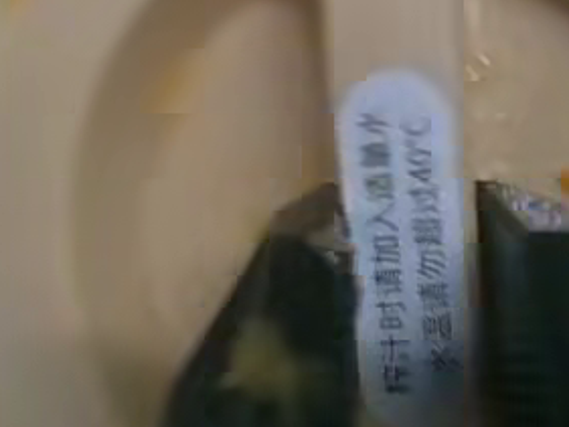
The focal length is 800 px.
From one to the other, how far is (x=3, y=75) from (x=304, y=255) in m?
0.050

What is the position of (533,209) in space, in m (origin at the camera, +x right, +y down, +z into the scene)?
(0.028, 0.000, 0.089)

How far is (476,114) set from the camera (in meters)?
0.106

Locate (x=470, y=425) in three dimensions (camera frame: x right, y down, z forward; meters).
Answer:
(0.020, 0.023, 0.087)

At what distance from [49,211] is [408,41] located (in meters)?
0.050

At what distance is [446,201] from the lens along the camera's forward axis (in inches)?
3.40

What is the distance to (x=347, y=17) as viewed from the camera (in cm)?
9.6

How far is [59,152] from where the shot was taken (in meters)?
0.104

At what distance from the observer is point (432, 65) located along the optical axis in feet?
0.301

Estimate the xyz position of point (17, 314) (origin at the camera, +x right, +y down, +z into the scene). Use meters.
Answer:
(-0.033, 0.013, 0.103)

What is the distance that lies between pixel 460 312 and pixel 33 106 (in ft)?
0.196

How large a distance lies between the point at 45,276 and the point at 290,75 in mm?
42

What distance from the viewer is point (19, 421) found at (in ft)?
0.334

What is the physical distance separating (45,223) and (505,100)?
0.206 ft

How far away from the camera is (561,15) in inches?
4.23

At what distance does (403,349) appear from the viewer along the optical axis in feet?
0.282

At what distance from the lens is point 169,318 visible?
0.367 ft
